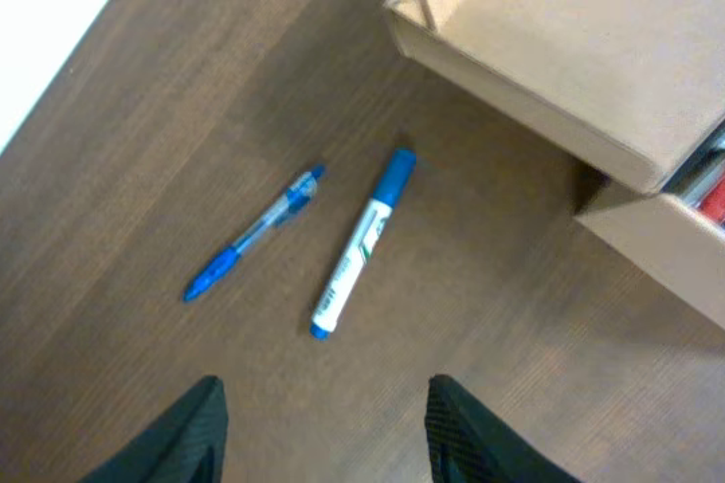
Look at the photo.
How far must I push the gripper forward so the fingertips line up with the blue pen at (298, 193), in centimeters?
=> 22.2 centimetres
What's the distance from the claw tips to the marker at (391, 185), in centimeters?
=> 21.2 centimetres
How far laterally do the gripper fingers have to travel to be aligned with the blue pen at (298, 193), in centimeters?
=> 2.3 centimetres to the left
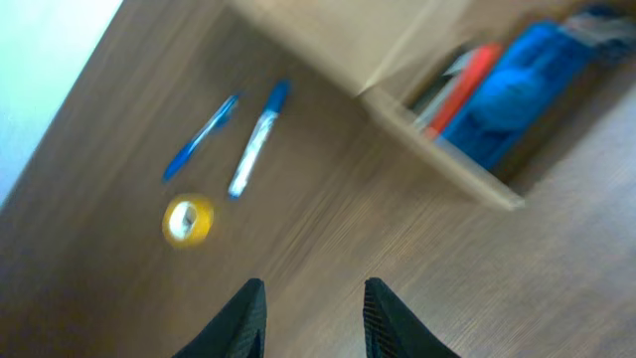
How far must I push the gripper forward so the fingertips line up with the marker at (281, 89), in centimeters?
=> 29.6 centimetres
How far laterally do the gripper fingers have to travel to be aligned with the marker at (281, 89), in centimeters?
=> 4.1 centimetres to the left
